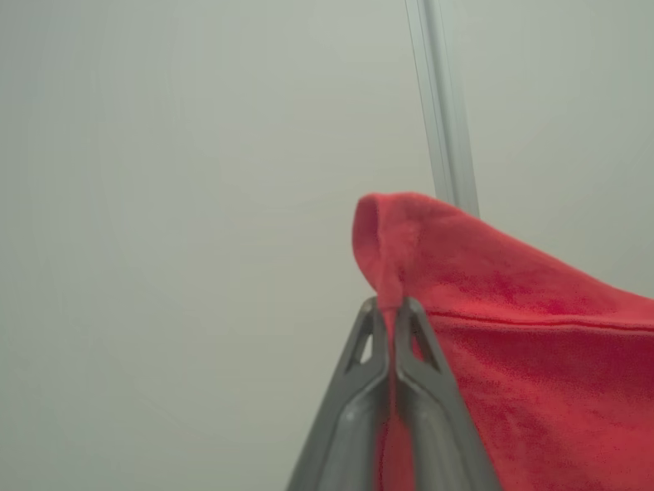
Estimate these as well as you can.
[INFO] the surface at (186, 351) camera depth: 54.7 cm
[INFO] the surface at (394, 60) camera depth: 53.5 cm
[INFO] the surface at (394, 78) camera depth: 53.8 cm
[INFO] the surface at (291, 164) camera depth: 56.0 cm
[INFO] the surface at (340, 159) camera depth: 55.8 cm
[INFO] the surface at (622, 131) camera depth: 53.1 cm
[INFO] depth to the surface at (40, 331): 53.7 cm
